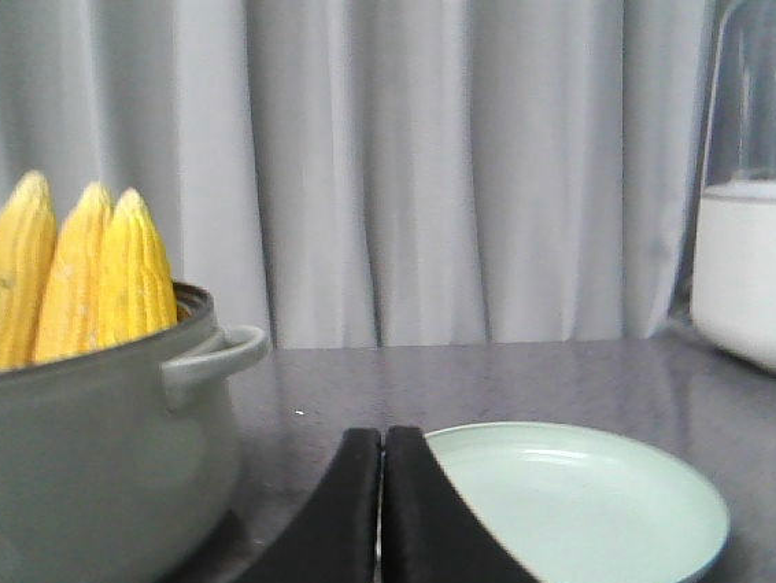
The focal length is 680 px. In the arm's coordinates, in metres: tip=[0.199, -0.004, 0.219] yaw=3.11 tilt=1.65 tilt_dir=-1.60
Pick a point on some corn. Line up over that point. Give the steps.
Corn: pixel (18, 247)
Spot straight below the gripper: below the picture
Gap right in the picture: about -0.234 m
Gap up in the picture: about 0.334 m
Picture right, in the arm's axes = (cos(yaw), sin(yaw)) = (cos(3.11), sin(3.11)) = (-1.000, 0.032)
Picture up, in the arm's axes = (-sin(yaw), cos(yaw)) = (-0.032, -1.000)
Move = gap right * picture right + gap up * picture up = -0.234 * (-1.000, 0.032) + 0.334 * (-0.032, -1.000) = (0.223, -0.341) m
Target = tip + move = (0.199, -0.004) + (0.223, -0.341) = (0.422, -0.345) m
Length of the move = sqrt(0.223^2 + (-0.341)^2) = 0.407 m
Lined up before moving (within 0.02 m)? 0.407 >= 0.02, so no
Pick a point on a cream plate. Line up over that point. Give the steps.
Cream plate: pixel (619, 524)
Spot straight below the gripper: below the picture
Gap right in the picture: about 0.125 m
Gap up in the picture: about 0.222 m
Picture right, in the arm's axes = (cos(yaw), sin(yaw)) = (cos(3.11), sin(3.11)) = (-1.000, 0.032)
Picture up, in the arm's axes = (-sin(yaw), cos(yaw)) = (-0.032, -1.000)
Move = gap right * picture right + gap up * picture up = 0.125 * (-1.000, 0.032) + 0.222 * (-0.032, -1.000) = (-0.132, -0.218) m
Target = tip + move = (0.199, -0.004) + (-0.132, -0.218) = (0.067, -0.222) m
Length of the move = sqrt((-0.132)^2 + (-0.218)^2) = 0.255 m
Lined up before moving (within 0.02 m)? 0.255 >= 0.02, so no
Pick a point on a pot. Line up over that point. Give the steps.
Pot: pixel (93, 462)
Spot straight below the gripper: below the picture
Gap right in the picture: about -0.129 m
Gap up in the picture: about 0.168 m
Picture right, in the arm's axes = (cos(yaw), sin(yaw)) = (cos(3.11), sin(3.11)) = (-1.000, 0.032)
Picture up, in the arm's axes = (-sin(yaw), cos(yaw)) = (-0.032, -1.000)
Move = gap right * picture right + gap up * picture up = -0.129 * (-1.000, 0.032) + 0.168 * (-0.032, -1.000) = (0.124, -0.172) m
Target = tip + move = (0.199, -0.004) + (0.124, -0.172) = (0.323, -0.176) m
Length of the move = sqrt(0.124^2 + (-0.172)^2) = 0.212 m
Lined up before moving (within 0.02 m)? 0.212 >= 0.02, so no
